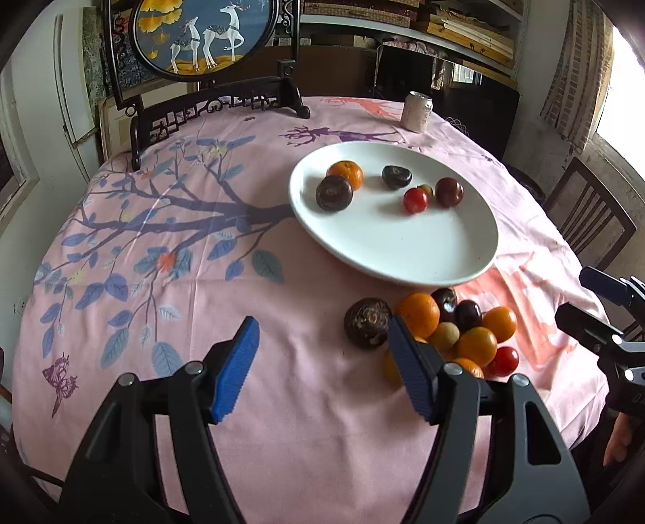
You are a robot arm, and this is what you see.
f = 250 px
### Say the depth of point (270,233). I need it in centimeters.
25.4

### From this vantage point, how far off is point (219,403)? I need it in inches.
2.4

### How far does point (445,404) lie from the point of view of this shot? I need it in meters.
0.059

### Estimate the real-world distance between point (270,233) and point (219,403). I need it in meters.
0.206

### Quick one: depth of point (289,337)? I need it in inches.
7.3

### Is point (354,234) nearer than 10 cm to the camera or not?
no

